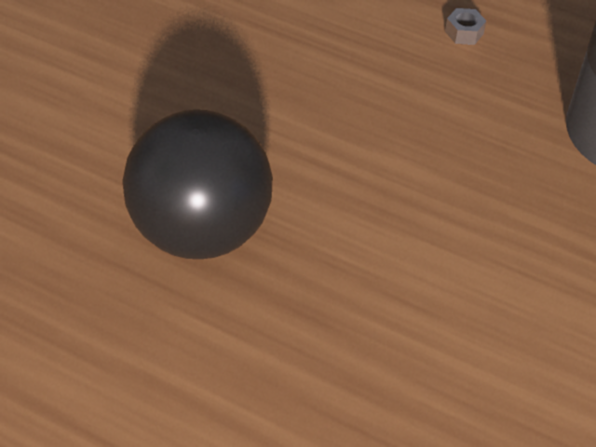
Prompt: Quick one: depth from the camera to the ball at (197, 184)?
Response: 0.384 meters

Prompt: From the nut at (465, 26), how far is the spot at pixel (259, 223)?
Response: 0.166 meters

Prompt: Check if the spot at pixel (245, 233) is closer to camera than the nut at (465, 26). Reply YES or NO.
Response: YES

